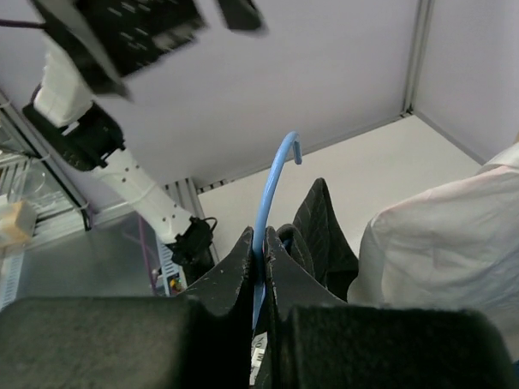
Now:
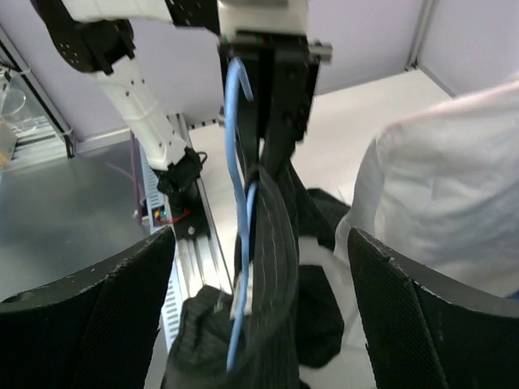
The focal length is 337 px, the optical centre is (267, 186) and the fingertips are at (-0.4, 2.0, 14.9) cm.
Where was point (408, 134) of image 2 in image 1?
[399, 217]
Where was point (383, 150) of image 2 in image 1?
[379, 231]
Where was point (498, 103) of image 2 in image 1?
[478, 189]
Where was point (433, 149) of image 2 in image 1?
[426, 229]
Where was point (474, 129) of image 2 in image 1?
[462, 211]
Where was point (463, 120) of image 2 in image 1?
[450, 203]
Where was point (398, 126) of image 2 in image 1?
[389, 212]
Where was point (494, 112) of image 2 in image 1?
[478, 195]
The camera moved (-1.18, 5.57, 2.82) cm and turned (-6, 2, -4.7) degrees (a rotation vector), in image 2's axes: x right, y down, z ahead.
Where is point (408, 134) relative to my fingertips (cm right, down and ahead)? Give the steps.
In image 1: (399, 217)
Lens distortion: small
Without the rotation = (399, 217) rotated by (6, -2, 4.7) degrees = (383, 192)
Disparity in y = 192 - 134 = 58 px
Pixels from centre = 192 - 186 = 6 px
Depth = (focal length * move down - pixels from centre * move ahead) / disparity = (337 * 5.57 - 6 * 2.82) / 58 = (1877.09 - 16.92) / 58 = 1860.17 / 58 = 32.1 cm
Right of the camera = (x - centre x) * depth / focal length = (408 - 267) * 32.1 / 337 = 13.4 cm
Down from the camera = (y - centre y) * depth / focal length = (134 - 186) * 32.1 / 337 = -5.0 cm
Offset = (right, down, depth) - fingertips = (13.4, -5.0, 32.1) - (-0.4, 2.0, 14.9) = (13.8, -7.0, 17.2) cm
If I closed now, would that point be between the fingertips? no
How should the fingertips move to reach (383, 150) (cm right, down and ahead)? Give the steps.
In image 1: (379, 231)
Lens distortion: small
Without the rotation = (379, 231) rotated by (6, -2, 4.7) degrees = (363, 204)
Disparity in y = 204 - 150 = 54 px
Pixels from centre = 204 - 186 = 18 px
Depth = (focal length * move down - pixels from centre * move ahead) / disparity = (337 * 5.57 - 18 * 2.82) / 54 = (1877.09 - 50.76) / 54 = 1826.33 / 54 = 33.8 cm
Right of the camera = (x - centre x) * depth / focal length = (383 - 267) * 33.8 / 337 = 11.6 cm
Down from the camera = (y - centre y) * depth / focal length = (150 - 186) * 33.8 / 337 = -3.6 cm
Offset = (right, down, depth) - fingertips = (11.6, -3.6, 33.8) - (-0.4, 2.0, 14.9) = (12.0, -5.6, 18.9) cm
If I closed now, would that point be between the fingertips? no
